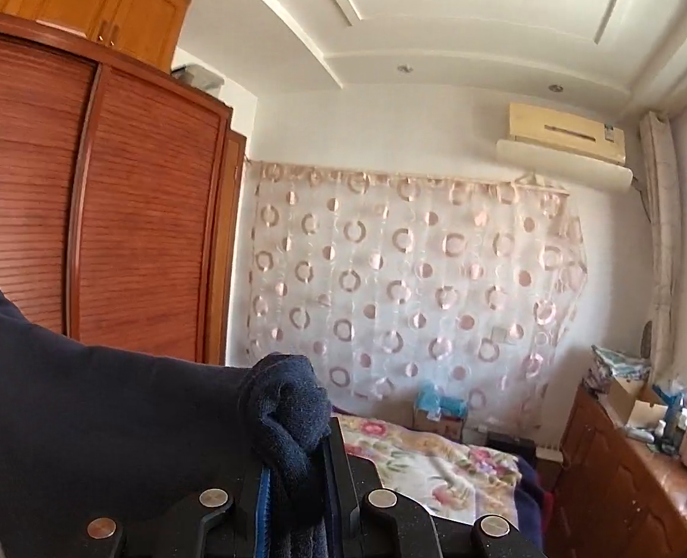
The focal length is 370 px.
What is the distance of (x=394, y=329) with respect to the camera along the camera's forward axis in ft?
7.383

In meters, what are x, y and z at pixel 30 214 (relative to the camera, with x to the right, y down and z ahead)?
(-0.875, -0.230, 0.767)

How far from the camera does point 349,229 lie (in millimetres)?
2320

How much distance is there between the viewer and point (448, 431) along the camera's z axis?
76.07 inches

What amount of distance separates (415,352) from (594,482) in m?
1.317

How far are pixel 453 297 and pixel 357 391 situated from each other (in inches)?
33.35

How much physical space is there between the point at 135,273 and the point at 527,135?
215.4 centimetres

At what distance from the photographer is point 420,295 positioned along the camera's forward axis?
220.6 cm

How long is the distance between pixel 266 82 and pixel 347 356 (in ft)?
6.485

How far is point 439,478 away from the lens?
3.937 ft

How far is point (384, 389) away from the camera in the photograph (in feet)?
7.415

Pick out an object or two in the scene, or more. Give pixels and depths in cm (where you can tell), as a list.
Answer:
- wooden dresser (656, 502)
- tall wooden wardrobe (20, 187): 72.0 cm
- garment (103, 425)
- floral quilt (424, 467): 127.3 cm

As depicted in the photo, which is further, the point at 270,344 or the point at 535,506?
the point at 270,344

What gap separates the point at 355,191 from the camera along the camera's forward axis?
230.8 centimetres

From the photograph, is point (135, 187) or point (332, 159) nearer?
point (135, 187)

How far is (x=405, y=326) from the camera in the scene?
223.1cm

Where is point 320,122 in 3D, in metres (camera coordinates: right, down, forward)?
(-0.133, -1.084, 2.390)
